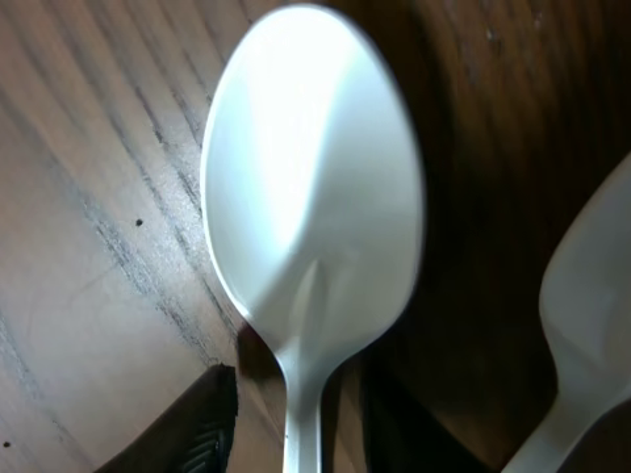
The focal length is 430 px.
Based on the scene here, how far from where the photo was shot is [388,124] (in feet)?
0.220

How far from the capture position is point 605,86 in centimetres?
6.7

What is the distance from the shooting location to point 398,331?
0.294 ft

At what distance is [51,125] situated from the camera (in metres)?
0.082

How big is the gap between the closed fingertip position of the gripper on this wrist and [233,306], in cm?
2.2

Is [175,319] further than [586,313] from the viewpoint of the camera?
Yes

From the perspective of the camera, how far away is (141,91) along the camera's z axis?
0.077m

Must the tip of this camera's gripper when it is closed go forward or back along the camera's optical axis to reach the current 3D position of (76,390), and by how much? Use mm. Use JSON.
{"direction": "forward", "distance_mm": 18}

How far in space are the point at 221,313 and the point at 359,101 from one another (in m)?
0.055

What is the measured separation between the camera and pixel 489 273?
0.267 ft

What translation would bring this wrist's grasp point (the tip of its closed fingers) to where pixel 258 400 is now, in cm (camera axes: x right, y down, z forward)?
(-0.8, 0.6, 0.9)

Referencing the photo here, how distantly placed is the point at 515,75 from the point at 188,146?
0.057 meters

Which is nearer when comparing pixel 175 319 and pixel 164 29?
pixel 164 29

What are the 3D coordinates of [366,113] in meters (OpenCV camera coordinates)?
(0.008, -0.019, 0.067)

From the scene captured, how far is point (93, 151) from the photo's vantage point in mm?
83

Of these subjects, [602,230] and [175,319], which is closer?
[602,230]

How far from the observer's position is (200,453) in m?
0.068

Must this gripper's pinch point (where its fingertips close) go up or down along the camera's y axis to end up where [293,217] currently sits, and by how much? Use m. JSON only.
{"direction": "up", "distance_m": 0.037}

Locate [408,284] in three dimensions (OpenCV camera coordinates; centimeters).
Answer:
(1.6, 0.9, 7.7)

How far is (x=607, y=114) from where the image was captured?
0.068 meters

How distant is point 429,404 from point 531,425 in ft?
0.072

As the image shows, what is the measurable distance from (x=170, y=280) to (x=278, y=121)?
4.5 centimetres

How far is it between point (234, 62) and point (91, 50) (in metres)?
0.028

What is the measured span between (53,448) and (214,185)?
0.108 metres

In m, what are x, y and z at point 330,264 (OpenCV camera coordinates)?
(0.003, 0.005, 0.079)
